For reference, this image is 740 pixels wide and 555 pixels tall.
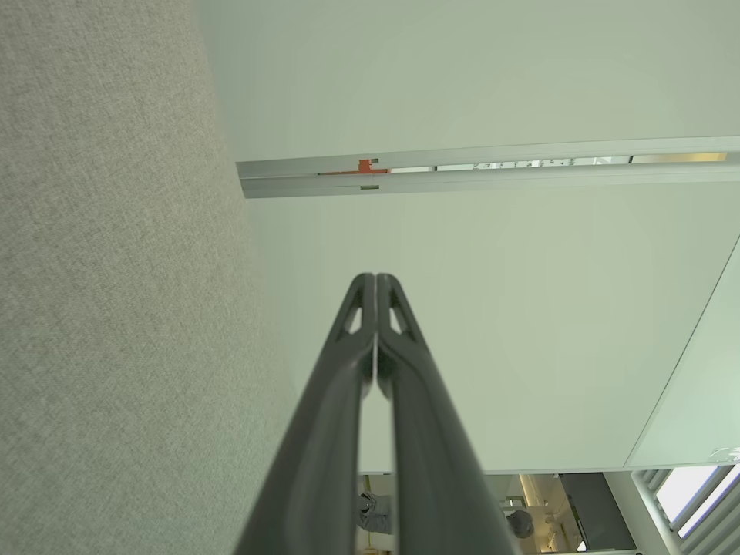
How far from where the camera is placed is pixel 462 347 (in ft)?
2.99

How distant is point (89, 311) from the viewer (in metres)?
0.18

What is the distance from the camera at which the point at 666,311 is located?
2.790 ft

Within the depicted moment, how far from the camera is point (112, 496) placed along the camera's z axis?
19.3 centimetres

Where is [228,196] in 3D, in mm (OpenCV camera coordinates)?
(-129, -75, 340)

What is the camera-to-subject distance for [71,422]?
0.554 ft

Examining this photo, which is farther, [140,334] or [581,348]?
[581,348]

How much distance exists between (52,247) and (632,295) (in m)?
0.98

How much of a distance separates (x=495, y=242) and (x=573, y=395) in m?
0.53

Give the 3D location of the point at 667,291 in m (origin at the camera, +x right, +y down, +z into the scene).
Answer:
(0.656, 0.031, 0.822)

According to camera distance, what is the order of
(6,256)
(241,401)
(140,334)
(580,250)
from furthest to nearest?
1. (580,250)
2. (241,401)
3. (140,334)
4. (6,256)

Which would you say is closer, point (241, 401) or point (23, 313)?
point (23, 313)

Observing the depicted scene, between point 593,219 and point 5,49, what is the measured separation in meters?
0.83

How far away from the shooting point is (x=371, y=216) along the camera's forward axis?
0.73 meters

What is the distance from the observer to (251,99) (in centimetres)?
62.1

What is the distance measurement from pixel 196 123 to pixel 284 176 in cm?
41.7

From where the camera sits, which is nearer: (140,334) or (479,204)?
(140,334)

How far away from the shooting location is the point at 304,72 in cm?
59.8

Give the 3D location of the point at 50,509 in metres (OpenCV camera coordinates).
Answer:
(-0.139, 0.102, 0.158)

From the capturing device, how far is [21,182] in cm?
14.5

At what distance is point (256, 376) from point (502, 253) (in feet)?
1.85

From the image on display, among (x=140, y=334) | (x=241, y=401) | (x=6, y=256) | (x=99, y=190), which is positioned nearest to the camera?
(x=6, y=256)

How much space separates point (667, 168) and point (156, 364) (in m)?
0.84
